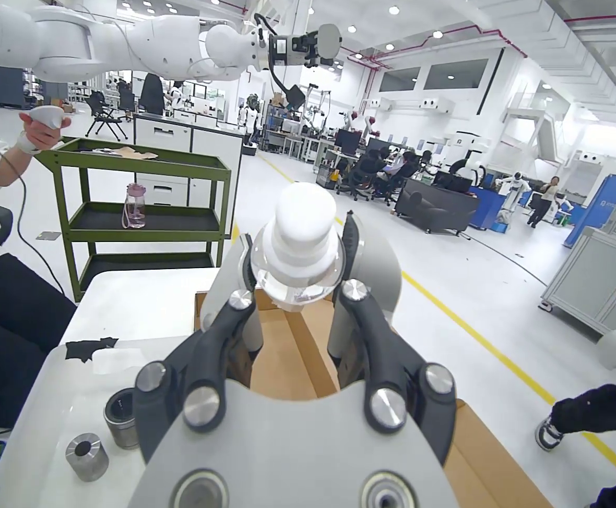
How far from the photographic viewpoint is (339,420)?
5.9cm

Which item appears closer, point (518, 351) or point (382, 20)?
point (518, 351)

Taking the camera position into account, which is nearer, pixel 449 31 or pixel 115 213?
pixel 115 213

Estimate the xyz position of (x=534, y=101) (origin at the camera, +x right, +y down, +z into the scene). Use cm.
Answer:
(400.4, -266.9, 389.7)

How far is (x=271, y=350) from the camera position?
52.1 cm

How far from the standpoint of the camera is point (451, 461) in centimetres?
38.2

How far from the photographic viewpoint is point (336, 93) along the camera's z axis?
5505 millimetres

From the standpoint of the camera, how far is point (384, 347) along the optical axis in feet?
0.245

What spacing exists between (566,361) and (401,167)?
9.399ft

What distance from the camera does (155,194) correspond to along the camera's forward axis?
5.612ft

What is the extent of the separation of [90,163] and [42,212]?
1.482 metres

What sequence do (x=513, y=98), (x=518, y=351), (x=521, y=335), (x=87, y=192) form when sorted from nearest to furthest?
(x=87, y=192), (x=518, y=351), (x=521, y=335), (x=513, y=98)

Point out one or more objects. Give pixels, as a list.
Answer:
- bottle (300,233)

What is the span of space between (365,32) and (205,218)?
645.4 centimetres

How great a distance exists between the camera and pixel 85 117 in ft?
13.896

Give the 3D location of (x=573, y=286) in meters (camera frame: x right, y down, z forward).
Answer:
(2.003, 0.252, 1.759)

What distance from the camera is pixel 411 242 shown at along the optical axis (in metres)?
2.726

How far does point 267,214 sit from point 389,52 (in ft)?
19.126
